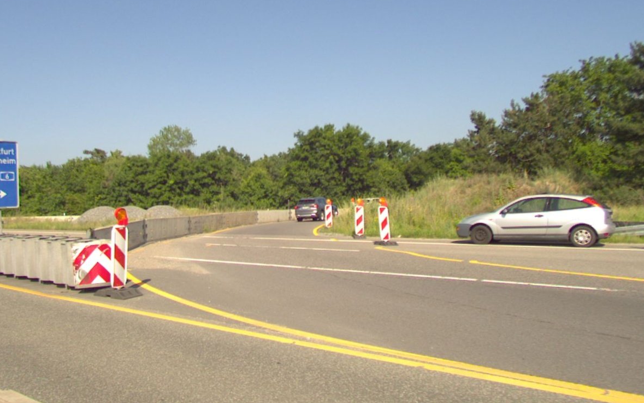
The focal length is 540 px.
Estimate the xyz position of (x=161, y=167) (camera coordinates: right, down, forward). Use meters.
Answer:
(-19.51, -4.07, 64.40)

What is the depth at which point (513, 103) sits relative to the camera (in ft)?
145

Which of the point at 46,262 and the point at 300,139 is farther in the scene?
the point at 300,139

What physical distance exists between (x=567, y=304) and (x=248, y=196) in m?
61.7

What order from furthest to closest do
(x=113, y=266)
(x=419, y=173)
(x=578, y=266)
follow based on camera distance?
(x=419, y=173)
(x=578, y=266)
(x=113, y=266)

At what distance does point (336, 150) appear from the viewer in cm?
6589

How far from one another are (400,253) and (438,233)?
21.4 feet

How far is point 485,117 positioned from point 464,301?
40.5 metres

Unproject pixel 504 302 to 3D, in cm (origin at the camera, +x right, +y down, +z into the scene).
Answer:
(245, 134, 790)

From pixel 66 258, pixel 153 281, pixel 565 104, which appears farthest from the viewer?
pixel 565 104

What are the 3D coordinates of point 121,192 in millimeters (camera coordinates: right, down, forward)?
(-24562, -1082, 64174)

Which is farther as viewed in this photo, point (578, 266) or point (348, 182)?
point (348, 182)

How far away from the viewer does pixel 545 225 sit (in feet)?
53.3

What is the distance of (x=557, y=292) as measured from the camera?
841cm

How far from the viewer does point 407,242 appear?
60.4ft

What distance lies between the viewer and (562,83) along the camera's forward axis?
4533 cm

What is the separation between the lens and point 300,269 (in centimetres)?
1154

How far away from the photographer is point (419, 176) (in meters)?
70.4

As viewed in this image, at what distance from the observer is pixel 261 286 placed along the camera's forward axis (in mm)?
9554

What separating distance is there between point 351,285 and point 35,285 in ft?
20.5

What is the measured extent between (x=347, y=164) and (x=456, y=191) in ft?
124

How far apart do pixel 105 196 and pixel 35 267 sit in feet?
189
